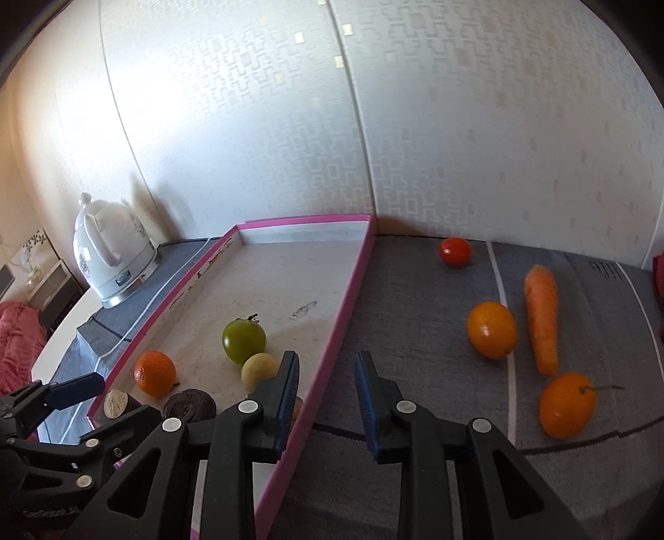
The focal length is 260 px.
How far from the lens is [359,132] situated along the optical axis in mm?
206

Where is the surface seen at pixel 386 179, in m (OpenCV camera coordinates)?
(0.060, -0.109, 0.232)

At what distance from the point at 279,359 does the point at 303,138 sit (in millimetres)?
211

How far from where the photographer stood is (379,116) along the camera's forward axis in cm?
18.8

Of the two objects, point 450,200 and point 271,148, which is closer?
point 450,200

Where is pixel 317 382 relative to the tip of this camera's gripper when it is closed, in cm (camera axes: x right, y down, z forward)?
(-0.6, 1.5, 0.6)

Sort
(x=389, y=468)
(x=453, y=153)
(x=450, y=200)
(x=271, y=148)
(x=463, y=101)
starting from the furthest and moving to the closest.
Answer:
(x=271, y=148) > (x=450, y=200) > (x=453, y=153) > (x=463, y=101) > (x=389, y=468)

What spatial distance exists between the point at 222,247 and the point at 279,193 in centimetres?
9.9

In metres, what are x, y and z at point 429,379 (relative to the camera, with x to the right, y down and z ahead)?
(0.065, 0.056, 0.145)

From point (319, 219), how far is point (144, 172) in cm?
34.2

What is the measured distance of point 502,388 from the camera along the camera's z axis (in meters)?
0.124

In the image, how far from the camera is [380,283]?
0.720 ft

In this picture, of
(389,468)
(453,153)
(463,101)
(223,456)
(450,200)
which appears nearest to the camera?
(223,456)

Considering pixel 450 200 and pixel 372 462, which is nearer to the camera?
pixel 372 462

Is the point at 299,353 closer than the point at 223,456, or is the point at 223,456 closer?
the point at 223,456

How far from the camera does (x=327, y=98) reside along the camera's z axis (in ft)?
0.623

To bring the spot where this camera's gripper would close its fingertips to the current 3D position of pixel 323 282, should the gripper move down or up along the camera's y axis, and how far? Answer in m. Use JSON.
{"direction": "up", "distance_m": 0.043}

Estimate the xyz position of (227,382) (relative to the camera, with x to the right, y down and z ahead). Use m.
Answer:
(-0.075, 0.070, 0.174)

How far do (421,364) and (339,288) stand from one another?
3.99 inches

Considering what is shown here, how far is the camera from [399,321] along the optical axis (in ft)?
0.605

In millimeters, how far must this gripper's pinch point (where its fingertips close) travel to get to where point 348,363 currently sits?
43

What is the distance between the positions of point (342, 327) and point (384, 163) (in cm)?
16.1

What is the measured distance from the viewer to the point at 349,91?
0.179 m

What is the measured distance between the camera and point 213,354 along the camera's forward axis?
0.653 feet

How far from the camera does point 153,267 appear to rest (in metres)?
0.369

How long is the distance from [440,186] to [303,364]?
201 millimetres

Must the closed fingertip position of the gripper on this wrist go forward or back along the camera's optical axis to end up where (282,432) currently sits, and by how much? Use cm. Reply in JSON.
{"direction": "back", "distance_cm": 5.8}
